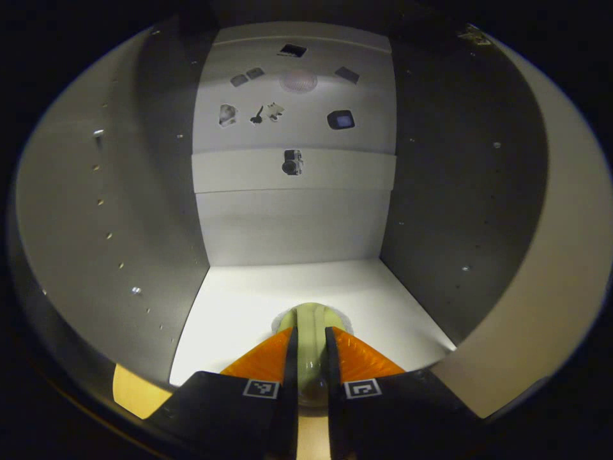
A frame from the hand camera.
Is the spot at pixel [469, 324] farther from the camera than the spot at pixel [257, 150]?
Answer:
Nope
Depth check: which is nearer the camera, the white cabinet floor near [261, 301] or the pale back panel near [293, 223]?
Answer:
The white cabinet floor
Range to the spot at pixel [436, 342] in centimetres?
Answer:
Approx. 19.1 cm
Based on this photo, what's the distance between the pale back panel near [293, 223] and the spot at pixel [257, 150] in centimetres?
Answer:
Approx. 15.7 cm
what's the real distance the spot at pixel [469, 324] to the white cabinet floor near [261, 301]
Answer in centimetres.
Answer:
Approx. 28.9 cm
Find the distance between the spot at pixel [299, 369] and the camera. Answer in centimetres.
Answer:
Approx. 8.9 cm
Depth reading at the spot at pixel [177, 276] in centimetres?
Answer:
Approx. 23.5 cm
